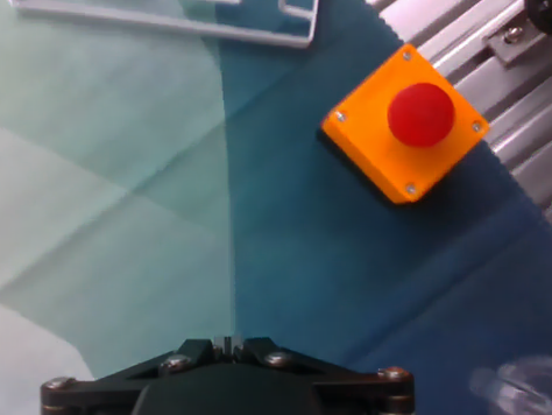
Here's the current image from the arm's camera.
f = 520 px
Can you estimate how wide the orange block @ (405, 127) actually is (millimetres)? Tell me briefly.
Measured across, the orange block @ (405, 127) comes to 78mm.

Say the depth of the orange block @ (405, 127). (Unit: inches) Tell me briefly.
From the viewpoint of this photo, the orange block @ (405, 127) is 13.2in away.

